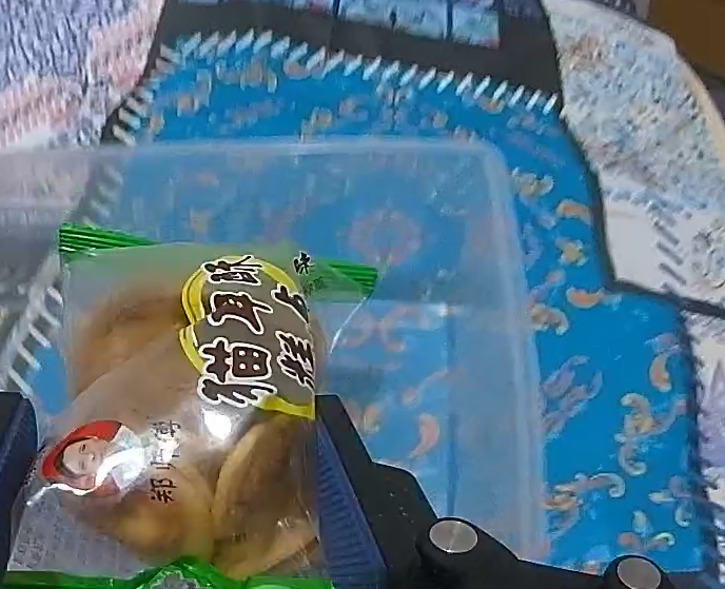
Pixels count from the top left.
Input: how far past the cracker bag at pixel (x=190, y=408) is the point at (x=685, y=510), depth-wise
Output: ~8.1 centimeters
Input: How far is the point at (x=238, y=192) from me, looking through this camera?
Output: ~20.0 centimeters
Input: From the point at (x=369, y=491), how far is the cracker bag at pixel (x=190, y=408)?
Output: ~4.1 centimeters
